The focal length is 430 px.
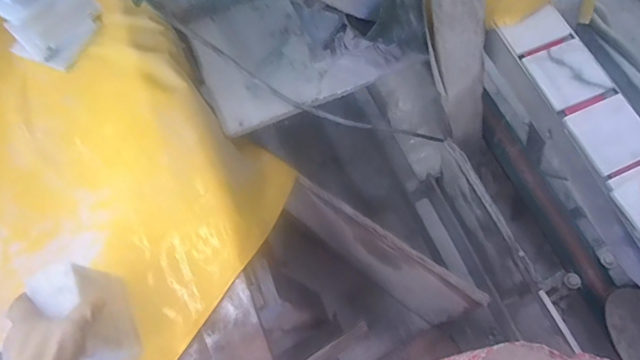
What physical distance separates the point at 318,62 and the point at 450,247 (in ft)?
2.151

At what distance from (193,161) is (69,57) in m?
0.281

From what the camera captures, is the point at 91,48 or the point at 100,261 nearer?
the point at 100,261

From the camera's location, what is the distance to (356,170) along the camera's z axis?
4.704 feet

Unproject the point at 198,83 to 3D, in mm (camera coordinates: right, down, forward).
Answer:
(-191, -154, 705)

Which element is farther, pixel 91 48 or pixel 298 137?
pixel 298 137

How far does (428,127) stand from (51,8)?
1.058 metres

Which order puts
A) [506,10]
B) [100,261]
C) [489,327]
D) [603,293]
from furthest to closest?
[489,327], [603,293], [506,10], [100,261]

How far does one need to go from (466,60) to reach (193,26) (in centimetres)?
47.5

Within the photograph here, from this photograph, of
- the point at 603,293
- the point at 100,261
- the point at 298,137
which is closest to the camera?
the point at 100,261

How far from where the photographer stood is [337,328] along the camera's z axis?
4.147ft

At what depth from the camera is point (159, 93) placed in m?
0.671

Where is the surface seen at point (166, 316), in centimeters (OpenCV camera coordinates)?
(-18.6, 16.8, 55.1)

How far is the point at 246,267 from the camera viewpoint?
1.910ft

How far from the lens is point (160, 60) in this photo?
688mm

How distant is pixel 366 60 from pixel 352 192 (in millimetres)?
784

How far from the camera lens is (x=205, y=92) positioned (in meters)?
0.709

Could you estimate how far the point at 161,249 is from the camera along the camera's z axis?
23.09 inches

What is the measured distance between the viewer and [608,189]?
0.560m

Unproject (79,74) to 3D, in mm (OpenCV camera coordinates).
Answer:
(-366, -163, 697)

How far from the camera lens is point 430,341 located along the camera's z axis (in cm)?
124.8

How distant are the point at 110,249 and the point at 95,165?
5.11 inches

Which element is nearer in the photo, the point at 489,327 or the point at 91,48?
the point at 91,48
